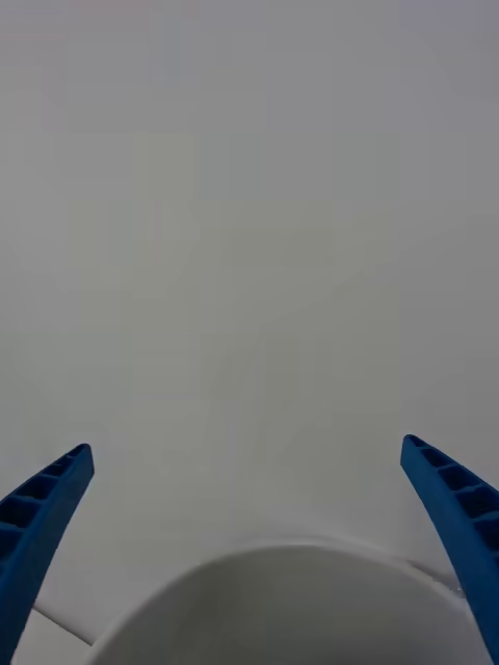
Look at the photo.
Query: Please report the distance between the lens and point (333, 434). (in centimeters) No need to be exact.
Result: 23 cm.
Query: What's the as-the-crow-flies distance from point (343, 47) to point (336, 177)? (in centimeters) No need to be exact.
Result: 6 cm.
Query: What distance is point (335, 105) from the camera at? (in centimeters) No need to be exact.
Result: 19 cm.
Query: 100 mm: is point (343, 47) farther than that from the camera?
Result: Yes.
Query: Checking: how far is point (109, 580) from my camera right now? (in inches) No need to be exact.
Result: 15 in.
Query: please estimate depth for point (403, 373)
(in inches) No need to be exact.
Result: 8 in.
